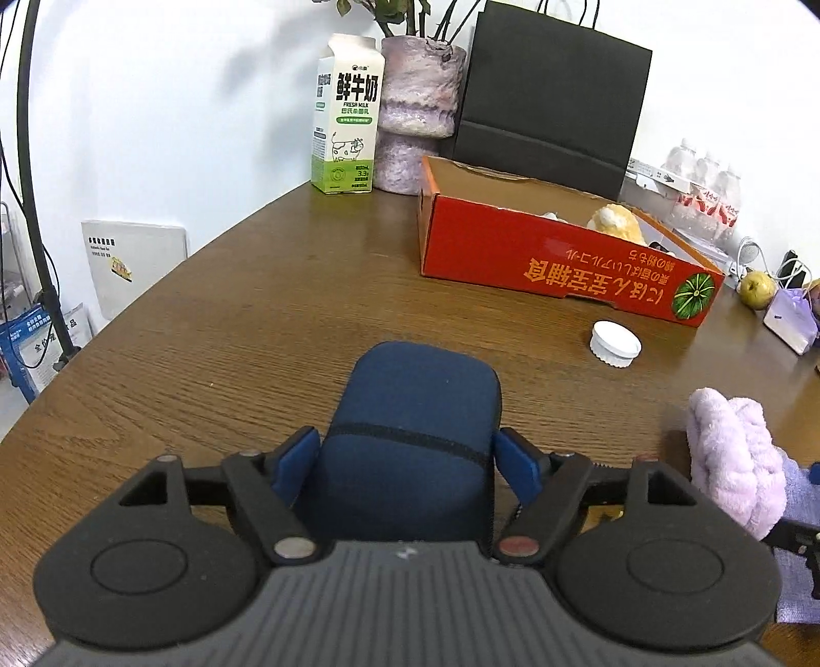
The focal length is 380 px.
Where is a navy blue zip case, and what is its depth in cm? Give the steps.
Position in the image: (415, 409)
Opposite edges: (324, 438), (492, 450)
Span in the image = √((492 - 324)² + (450 - 438)²) = 168 px
Real span ≈ 6.5 cm
Distance from the camera = focal length × real span / span in the image = 380 × 6.5 / 168 = 14.7 cm
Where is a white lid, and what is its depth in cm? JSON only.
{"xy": [616, 343], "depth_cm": 25.0}
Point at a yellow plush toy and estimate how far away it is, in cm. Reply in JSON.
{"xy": [616, 220], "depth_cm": 33.9}
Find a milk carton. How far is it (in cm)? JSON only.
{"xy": [347, 114], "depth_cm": 43.6}
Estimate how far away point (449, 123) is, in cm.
47.8
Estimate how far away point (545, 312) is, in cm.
30.2
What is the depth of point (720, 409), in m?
0.159
